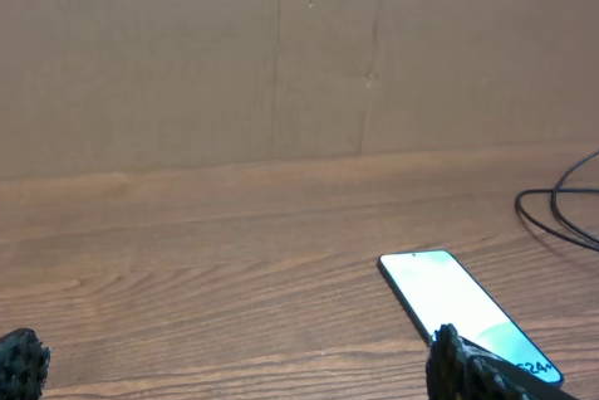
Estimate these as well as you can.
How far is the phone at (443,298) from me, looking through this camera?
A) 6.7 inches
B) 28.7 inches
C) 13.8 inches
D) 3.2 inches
C
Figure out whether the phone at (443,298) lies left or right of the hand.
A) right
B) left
A
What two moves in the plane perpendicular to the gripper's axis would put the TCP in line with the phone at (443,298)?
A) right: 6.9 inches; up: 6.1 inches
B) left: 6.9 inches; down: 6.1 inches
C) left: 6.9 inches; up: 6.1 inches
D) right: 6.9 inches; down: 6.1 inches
D
